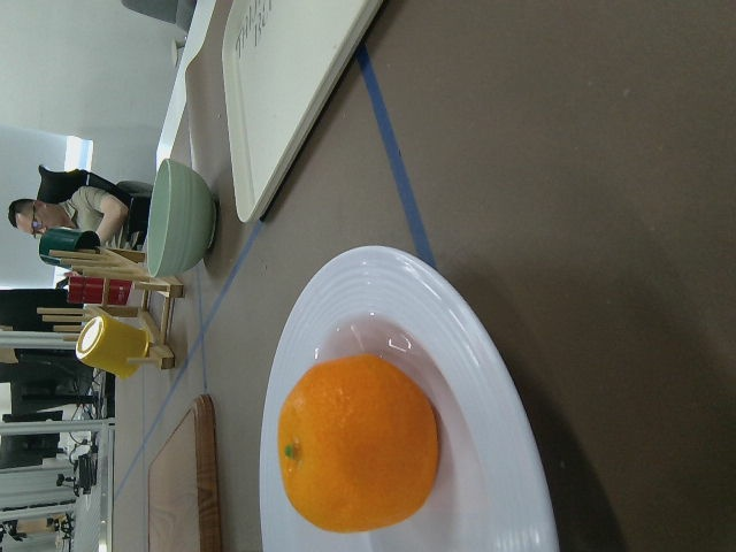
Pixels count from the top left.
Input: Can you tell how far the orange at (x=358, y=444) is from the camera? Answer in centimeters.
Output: 20.1 cm.
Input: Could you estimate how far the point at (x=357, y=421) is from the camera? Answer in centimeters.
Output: Around 20.4 cm.
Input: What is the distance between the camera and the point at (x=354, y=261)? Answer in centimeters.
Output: Roughly 24.1 cm from the viewpoint.
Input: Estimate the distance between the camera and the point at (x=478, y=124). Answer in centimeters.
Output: The depth is 23.1 cm.
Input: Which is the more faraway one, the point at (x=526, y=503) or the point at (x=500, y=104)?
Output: The point at (x=500, y=104) is the more distant one.
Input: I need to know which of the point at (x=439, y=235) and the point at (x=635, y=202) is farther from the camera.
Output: Probably the point at (x=439, y=235).
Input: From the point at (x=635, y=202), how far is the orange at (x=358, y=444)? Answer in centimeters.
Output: Roughly 12.8 cm in a straight line.
